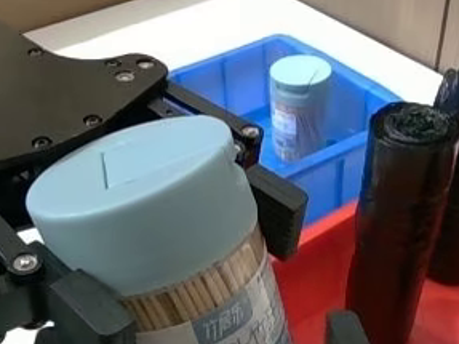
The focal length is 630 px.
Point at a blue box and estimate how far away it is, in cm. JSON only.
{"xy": [234, 79], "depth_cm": 58.5}
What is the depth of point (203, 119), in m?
0.15
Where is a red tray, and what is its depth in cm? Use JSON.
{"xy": [450, 316], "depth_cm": 40.8}
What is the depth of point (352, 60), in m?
0.69
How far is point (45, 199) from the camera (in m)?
0.14
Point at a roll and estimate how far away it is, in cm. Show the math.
Position in the image: (415, 136)
Edge pixels: (357, 221), (436, 233)
Size in pixels = sqrt((436 - 357)^2 + (233 - 221)^2) = 80 px
Actual size: about 4.0 cm
Distance from the camera = focal length * actual size / size in pixels = 630 * 4.0 / 80 = 31.5 cm
